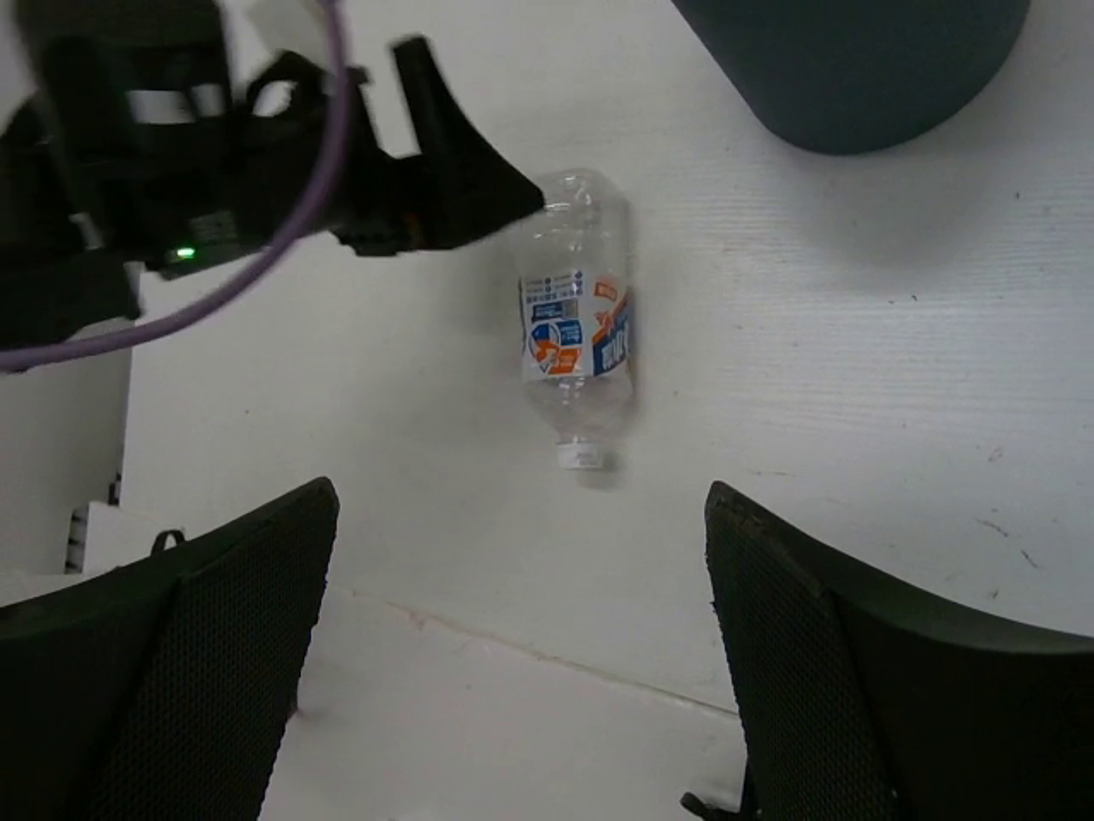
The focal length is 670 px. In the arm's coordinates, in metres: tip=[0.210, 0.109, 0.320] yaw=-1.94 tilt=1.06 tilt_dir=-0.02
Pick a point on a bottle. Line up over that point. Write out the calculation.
Bottle: at (571, 248)
Going straight down, the gripper lands at: (791, 481)
Offset right in the picture: about -0.125 m
Offset up in the picture: about 0.150 m
Picture right, in the arm's axes = (cos(yaw), sin(yaw)) = (cos(-1.94), sin(-1.94)) = (-0.361, -0.933)
Picture up, in the arm's axes = (-sin(yaw), cos(yaw)) = (0.933, -0.361)
Move = offset right * picture right + offset up * picture up = -0.125 * (-0.361, -0.933) + 0.150 * (0.933, -0.361) = (0.185, 0.062) m
Goal = tip + move = (0.210, 0.109) + (0.185, 0.062) = (0.395, 0.171) m
Length of the move = sqrt(0.185^2 + 0.062^2) = 0.195 m
Lined up to begin with (within 0.02 m)? 0.195 >= 0.02, so no
